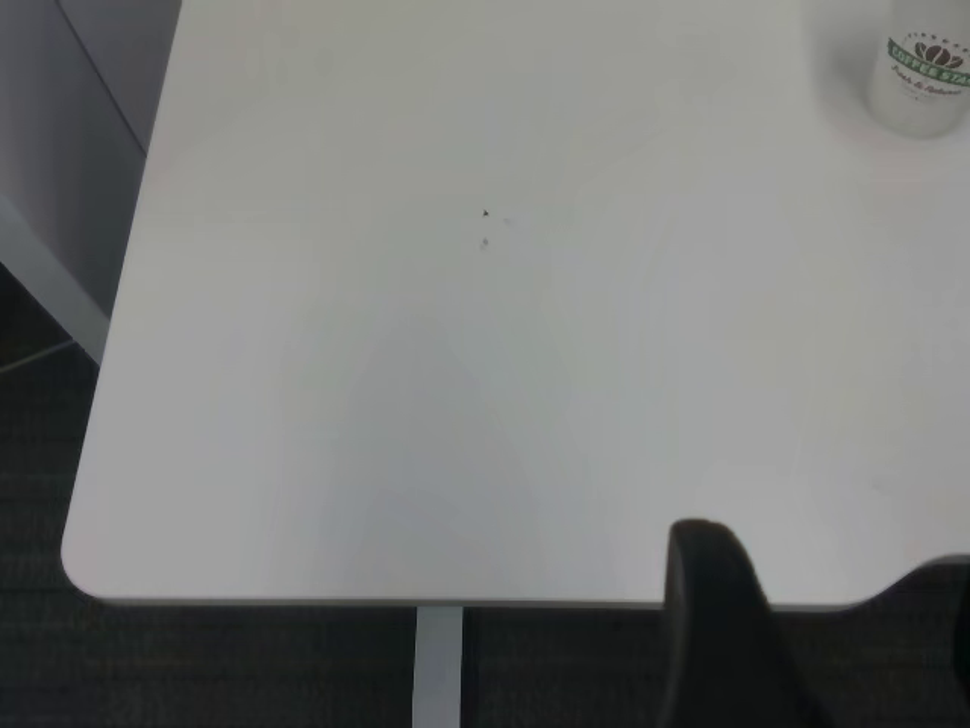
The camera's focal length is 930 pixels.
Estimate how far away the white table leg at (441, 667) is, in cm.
119.3
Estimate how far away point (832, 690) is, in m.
1.191
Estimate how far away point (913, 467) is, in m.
0.485
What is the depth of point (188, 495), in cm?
49.3
